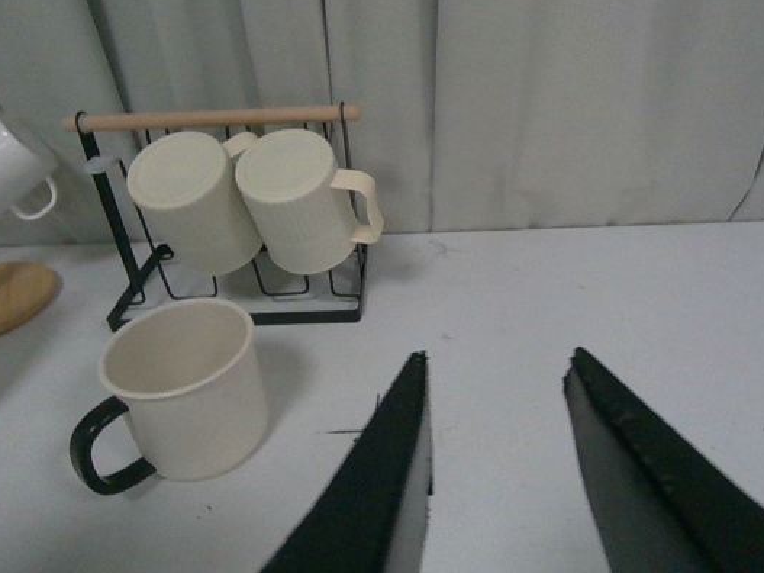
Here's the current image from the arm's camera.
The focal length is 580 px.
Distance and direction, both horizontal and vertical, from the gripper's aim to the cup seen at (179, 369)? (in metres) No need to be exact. left: 0.19 / down: 0.22
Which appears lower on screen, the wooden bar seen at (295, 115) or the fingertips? the fingertips
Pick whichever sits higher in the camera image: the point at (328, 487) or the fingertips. the fingertips
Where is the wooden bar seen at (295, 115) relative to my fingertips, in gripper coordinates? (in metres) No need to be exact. left: 0.12 / down: 0.09 / forward: 0.39
